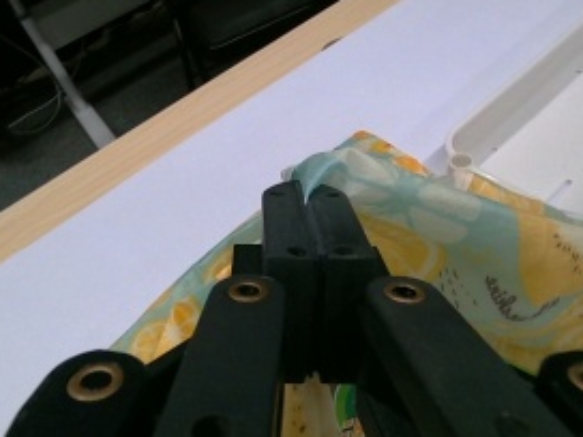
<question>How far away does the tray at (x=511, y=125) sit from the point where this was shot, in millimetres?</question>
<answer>Around 364 millimetres</answer>
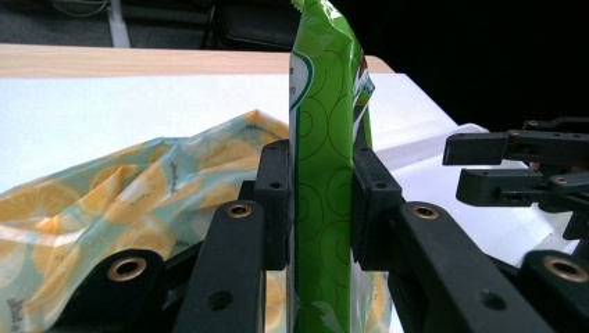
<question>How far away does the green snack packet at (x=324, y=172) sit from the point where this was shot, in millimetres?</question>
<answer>Around 88 millimetres</answer>
